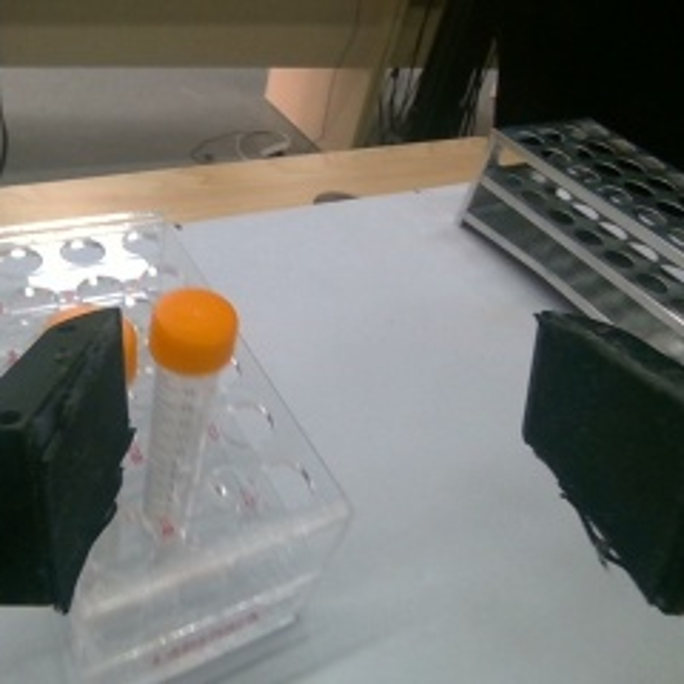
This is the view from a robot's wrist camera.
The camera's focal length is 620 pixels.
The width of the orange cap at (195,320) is 2.0 centimetres.
